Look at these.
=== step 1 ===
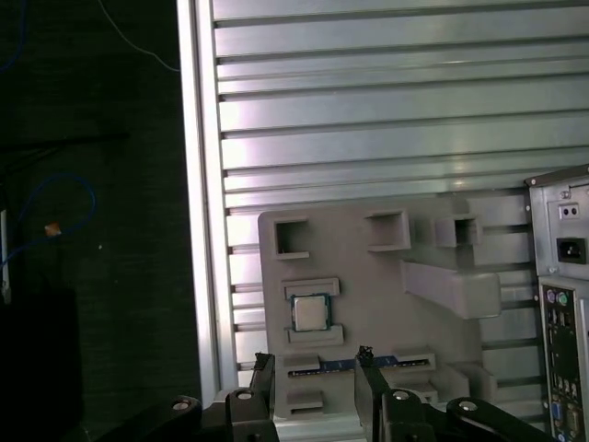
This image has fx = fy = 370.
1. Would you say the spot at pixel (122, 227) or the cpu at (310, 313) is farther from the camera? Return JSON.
{"answer": "spot at pixel (122, 227)"}
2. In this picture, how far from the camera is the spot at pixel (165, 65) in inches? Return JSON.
{"answer_in": 48.7}
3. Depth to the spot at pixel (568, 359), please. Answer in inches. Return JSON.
{"answer_in": 13.2}
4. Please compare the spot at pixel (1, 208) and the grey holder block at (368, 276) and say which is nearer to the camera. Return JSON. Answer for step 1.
{"answer": "grey holder block at (368, 276)"}
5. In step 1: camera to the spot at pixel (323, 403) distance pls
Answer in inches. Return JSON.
{"answer_in": 14.4}
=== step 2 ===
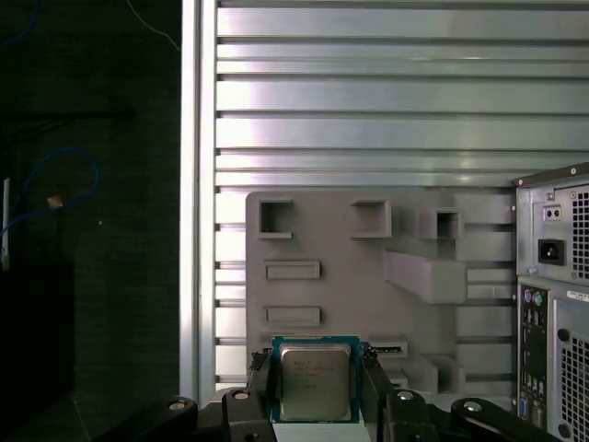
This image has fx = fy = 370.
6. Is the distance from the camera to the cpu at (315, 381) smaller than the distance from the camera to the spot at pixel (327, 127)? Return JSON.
{"answer": true}
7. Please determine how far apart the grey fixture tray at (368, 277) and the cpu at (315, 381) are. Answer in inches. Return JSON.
{"answer_in": 9.2}
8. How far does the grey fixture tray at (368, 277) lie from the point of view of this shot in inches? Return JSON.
{"answer_in": 14.8}
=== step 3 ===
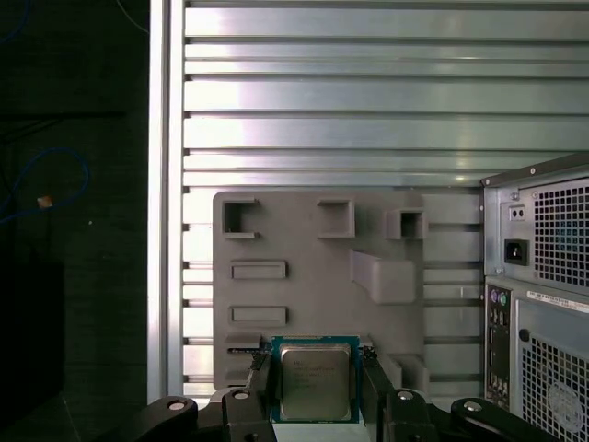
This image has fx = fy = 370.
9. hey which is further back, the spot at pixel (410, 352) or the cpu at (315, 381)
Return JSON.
{"answer": "spot at pixel (410, 352)"}
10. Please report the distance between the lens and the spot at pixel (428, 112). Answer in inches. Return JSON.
{"answer_in": 15.3}
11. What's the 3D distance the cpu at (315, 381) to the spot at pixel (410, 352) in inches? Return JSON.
{"answer_in": 10.3}
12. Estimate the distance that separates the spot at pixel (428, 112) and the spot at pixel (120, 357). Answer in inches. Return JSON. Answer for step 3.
{"answer_in": 48.6}
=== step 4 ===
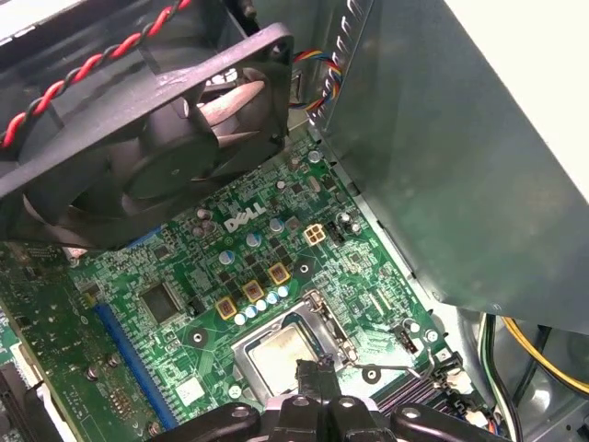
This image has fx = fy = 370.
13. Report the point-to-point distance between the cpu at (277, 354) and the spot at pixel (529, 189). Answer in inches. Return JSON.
{"answer_in": 6.2}
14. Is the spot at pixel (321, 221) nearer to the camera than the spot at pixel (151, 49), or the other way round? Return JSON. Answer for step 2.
{"answer": "spot at pixel (321, 221)"}
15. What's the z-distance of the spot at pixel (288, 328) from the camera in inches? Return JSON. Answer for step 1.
{"answer_in": 14.2}
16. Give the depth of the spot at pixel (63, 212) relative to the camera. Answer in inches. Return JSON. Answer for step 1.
{"answer_in": 47.8}
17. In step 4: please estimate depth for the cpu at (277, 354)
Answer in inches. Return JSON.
{"answer_in": 8.3}
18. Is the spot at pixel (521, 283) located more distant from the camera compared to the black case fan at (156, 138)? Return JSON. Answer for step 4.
{"answer": true}
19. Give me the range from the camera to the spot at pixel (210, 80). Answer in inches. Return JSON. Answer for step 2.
{"answer_in": 15.2}
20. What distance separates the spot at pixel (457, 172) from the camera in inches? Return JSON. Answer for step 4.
{"answer_in": 5.1}
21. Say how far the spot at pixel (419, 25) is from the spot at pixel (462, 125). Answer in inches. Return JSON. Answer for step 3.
{"answer_in": 4.6}
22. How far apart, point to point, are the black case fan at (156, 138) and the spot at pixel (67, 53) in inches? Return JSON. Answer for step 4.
{"answer_in": 1.4}
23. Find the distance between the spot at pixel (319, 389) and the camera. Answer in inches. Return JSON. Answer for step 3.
{"answer_in": 5.9}
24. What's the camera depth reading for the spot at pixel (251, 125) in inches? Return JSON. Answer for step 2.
{"answer_in": 15.2}
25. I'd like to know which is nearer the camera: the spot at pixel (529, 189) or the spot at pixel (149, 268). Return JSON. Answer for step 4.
{"answer": "spot at pixel (529, 189)"}
